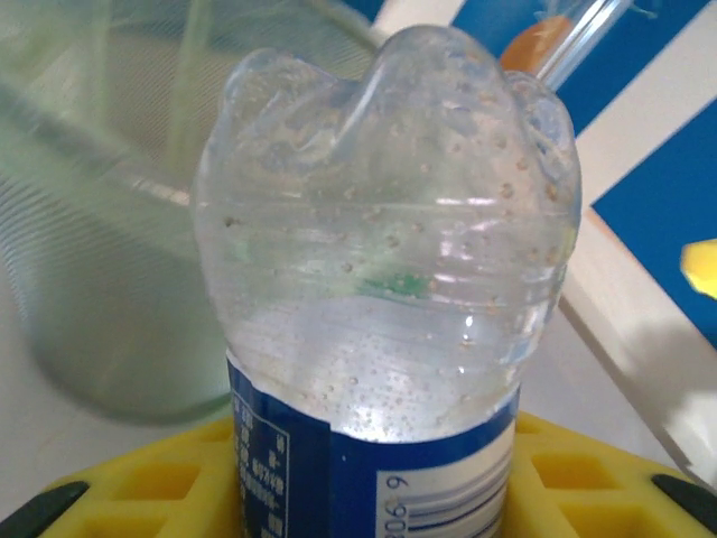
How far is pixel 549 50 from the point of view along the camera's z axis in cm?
78.6

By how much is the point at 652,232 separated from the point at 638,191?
7.3cm

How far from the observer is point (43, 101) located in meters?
0.142

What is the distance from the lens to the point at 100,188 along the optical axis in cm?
15.1

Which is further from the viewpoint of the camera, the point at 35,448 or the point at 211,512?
the point at 35,448

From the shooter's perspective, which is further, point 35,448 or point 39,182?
point 35,448

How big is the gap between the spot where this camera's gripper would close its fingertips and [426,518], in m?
0.044

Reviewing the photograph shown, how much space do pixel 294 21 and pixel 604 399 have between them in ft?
2.183

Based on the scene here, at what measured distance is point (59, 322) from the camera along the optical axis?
0.846ft

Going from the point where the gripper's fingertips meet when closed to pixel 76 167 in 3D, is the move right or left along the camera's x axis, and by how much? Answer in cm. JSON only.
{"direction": "left", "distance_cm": 9.5}

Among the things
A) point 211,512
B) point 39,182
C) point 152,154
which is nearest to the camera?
point 211,512

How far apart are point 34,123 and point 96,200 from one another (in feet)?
0.097

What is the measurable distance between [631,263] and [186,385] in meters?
0.734

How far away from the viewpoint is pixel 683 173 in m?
0.676

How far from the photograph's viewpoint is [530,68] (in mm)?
800

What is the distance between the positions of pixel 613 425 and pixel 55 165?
0.733 m

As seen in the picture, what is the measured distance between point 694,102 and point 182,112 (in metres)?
0.727

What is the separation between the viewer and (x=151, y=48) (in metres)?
0.330

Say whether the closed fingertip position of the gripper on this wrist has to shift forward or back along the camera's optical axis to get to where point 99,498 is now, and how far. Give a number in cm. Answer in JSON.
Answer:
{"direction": "back", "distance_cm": 3.4}

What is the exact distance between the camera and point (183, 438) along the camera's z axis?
0.077m

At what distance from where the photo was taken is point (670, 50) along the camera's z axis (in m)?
0.678

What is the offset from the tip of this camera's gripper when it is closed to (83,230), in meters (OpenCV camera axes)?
(-0.116, -0.051, 0.087)

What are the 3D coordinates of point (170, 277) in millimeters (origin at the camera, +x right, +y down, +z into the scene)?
(-86, 4, 201)

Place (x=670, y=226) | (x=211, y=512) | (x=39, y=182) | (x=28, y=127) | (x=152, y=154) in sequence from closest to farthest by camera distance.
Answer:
1. (x=211, y=512)
2. (x=28, y=127)
3. (x=39, y=182)
4. (x=152, y=154)
5. (x=670, y=226)

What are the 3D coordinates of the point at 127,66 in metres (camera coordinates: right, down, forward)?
(-0.174, -0.151, 0.327)

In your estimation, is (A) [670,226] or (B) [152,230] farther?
(A) [670,226]

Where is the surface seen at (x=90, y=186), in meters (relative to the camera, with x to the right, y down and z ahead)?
(-0.093, -0.028, 0.151)
